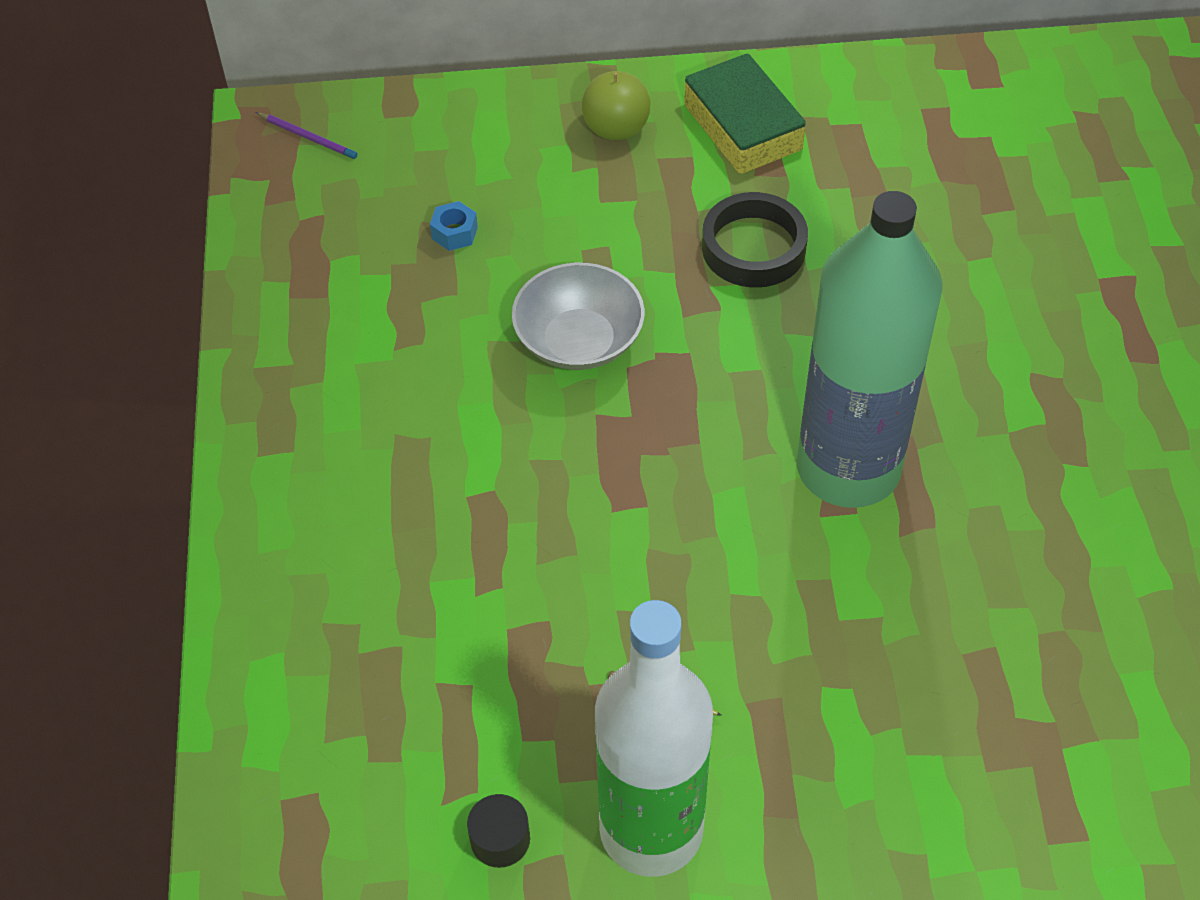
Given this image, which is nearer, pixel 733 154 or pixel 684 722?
pixel 684 722

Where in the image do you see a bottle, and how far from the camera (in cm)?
[868,357], 125.9 cm

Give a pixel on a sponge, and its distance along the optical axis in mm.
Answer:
(744,113), 1636 mm

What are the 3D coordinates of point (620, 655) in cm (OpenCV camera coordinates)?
(1.6, 16.0, 134.3)

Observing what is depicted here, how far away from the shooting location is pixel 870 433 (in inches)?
52.55

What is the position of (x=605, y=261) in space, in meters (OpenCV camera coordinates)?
(0.005, -0.173, 1.580)

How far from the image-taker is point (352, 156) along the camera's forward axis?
5.433 ft

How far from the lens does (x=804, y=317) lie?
1.538 meters

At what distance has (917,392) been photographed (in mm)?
1326

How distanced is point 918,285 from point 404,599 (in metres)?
0.475

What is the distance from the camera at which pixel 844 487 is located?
1.398 m

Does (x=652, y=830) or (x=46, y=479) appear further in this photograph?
(x=46, y=479)

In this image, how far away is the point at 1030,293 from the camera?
155.0cm

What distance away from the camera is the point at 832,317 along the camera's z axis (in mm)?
1251

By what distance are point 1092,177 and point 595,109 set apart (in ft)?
1.558

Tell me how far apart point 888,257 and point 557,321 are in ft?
1.335

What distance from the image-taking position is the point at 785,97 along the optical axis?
1.647 m

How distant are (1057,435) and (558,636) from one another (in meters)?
0.461
